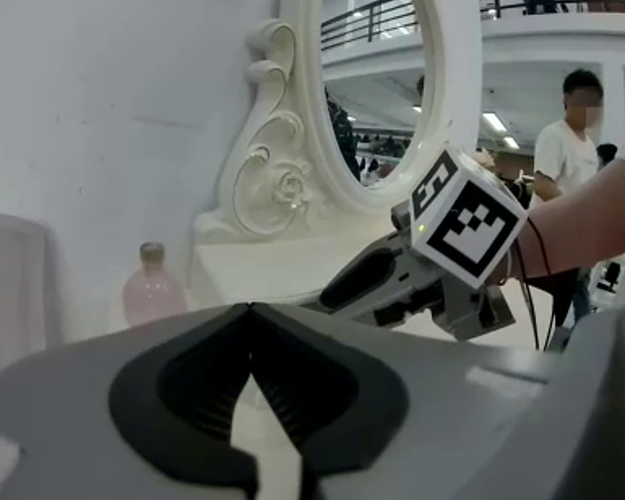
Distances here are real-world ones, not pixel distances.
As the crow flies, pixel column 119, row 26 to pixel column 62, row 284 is 363 millimeters.
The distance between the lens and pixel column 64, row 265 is 231 millimeters.
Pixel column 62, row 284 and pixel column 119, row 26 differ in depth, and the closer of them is pixel column 119, row 26.
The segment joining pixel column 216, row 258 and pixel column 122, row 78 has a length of 265 millimeters.
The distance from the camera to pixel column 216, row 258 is 301 millimeters.
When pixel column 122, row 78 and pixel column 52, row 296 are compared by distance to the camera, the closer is pixel column 122, row 78.
